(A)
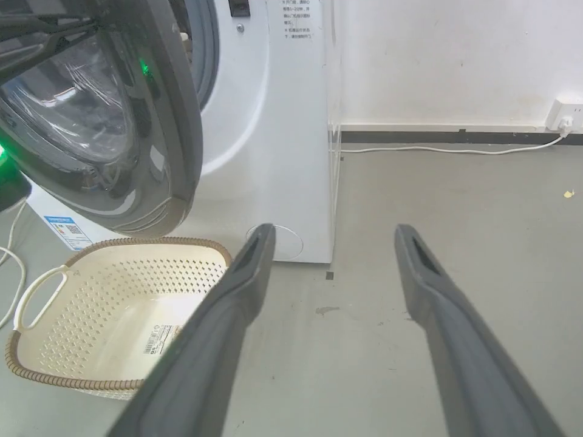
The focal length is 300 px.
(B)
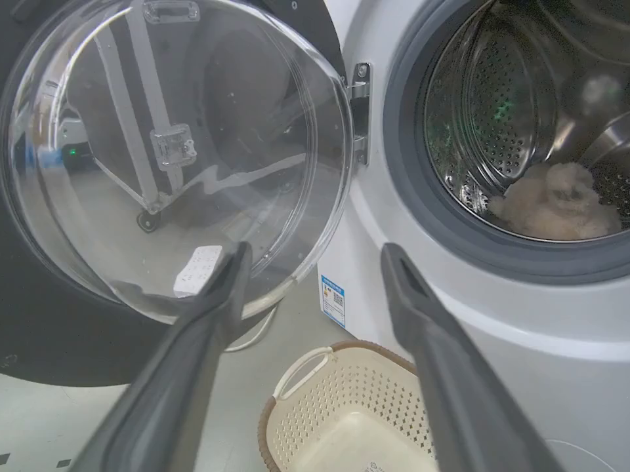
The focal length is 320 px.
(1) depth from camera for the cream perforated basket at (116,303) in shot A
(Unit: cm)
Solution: 62.2 cm
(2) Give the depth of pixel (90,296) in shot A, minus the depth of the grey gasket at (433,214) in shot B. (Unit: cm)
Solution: 13.1 cm
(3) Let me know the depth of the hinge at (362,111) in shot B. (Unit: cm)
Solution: 47.1 cm
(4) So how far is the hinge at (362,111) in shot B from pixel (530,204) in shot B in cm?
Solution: 30.0 cm
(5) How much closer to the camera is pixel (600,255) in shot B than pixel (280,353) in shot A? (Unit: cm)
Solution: 21.4 cm
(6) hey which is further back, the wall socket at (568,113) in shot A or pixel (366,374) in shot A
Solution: the wall socket at (568,113) in shot A
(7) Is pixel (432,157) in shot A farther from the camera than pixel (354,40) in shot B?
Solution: yes
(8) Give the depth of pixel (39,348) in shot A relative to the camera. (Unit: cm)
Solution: 46.5 cm
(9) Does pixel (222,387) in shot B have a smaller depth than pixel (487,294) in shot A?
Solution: no
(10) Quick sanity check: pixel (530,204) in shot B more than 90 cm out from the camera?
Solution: no
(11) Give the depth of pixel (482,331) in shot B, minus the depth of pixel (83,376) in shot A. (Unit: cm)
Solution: -9.8 cm
